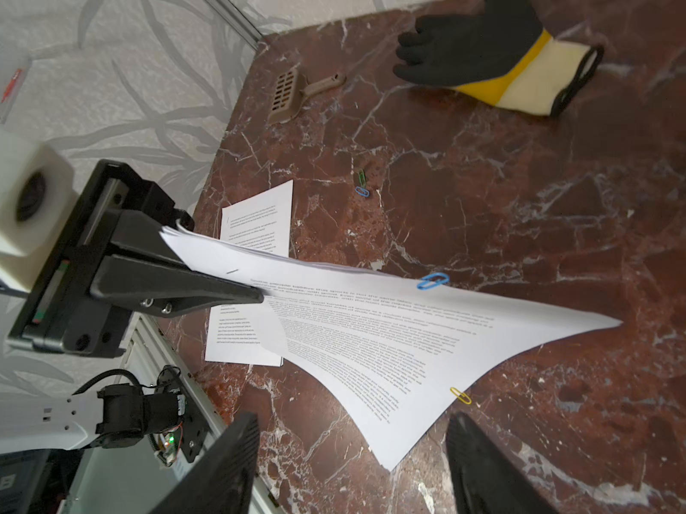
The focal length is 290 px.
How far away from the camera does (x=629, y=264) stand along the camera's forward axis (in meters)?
0.241

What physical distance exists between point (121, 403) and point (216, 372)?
0.144 m

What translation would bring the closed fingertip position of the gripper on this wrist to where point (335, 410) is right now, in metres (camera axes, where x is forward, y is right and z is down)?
(0.283, -0.013, 0.136)

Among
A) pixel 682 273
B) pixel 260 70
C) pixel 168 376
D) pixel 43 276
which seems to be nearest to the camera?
pixel 43 276

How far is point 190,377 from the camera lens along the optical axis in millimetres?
587

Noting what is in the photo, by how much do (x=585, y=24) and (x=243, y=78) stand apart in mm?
739

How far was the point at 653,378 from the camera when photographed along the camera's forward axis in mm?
220

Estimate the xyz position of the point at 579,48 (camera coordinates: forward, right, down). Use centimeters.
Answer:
(29.0, 24.2, -19.8)

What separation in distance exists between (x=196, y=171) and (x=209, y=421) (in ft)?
1.850

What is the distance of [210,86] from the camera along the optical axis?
0.734m

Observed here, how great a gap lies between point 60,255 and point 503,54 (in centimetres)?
42.0

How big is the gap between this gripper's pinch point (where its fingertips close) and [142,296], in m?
0.126

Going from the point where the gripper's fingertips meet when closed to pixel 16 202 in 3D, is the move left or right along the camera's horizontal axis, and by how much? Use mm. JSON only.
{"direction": "left", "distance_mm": 105}

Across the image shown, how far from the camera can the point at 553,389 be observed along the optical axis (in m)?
0.253

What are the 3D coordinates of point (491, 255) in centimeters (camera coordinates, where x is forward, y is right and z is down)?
(30.7, 16.0, -0.2)

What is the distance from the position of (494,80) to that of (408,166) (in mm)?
129

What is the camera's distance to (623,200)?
0.253 m

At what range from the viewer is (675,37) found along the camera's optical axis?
255mm

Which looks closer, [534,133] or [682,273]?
[682,273]

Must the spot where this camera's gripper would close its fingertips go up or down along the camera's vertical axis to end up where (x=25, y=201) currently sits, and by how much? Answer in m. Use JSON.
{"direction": "up", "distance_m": 0.068}

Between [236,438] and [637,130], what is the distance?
37.9 centimetres

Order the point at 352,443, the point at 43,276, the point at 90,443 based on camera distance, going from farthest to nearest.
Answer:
the point at 90,443, the point at 352,443, the point at 43,276

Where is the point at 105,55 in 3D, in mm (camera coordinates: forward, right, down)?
(590, -470, -374)

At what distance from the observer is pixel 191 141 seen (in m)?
0.744

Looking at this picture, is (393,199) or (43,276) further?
(393,199)

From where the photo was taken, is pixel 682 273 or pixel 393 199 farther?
pixel 393 199

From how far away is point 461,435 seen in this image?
84 millimetres
